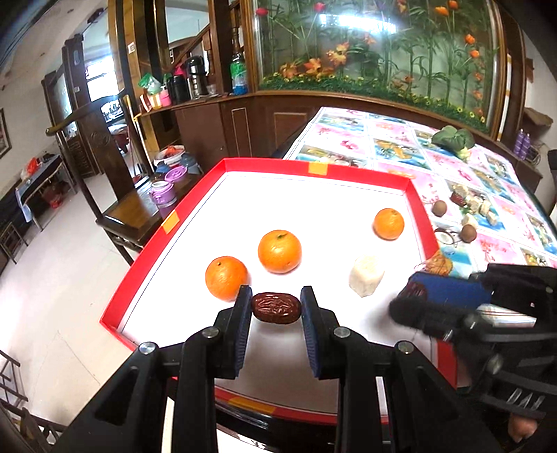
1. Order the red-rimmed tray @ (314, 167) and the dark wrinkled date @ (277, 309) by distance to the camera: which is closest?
the dark wrinkled date
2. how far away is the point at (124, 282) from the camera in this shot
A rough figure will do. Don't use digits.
fifteen centimetres
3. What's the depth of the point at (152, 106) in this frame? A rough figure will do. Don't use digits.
one hundred thirty-seven centimetres
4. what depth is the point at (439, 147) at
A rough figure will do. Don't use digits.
forty-five centimetres
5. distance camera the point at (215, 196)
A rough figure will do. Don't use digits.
twenty-seven centimetres
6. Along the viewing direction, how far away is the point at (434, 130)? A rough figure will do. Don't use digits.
fifty-one centimetres
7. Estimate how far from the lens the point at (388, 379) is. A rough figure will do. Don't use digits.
six centimetres
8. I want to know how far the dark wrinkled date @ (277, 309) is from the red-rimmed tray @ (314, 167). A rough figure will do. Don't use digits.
twenty-one centimetres
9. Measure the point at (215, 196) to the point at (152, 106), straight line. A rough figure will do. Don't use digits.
one hundred eighty-two centimetres
